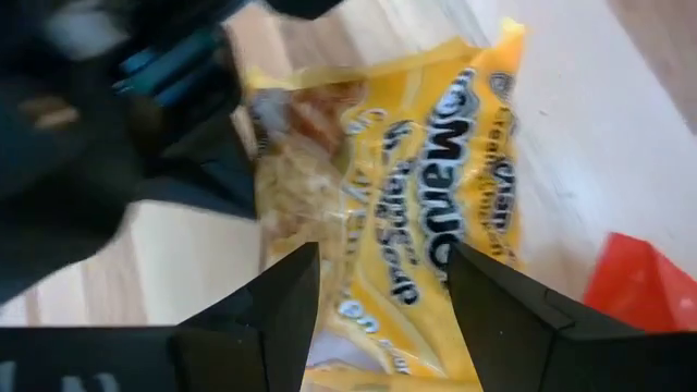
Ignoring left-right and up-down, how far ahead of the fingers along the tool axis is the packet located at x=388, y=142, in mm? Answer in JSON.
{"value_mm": 25}
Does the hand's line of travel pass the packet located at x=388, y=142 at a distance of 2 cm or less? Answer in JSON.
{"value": false}
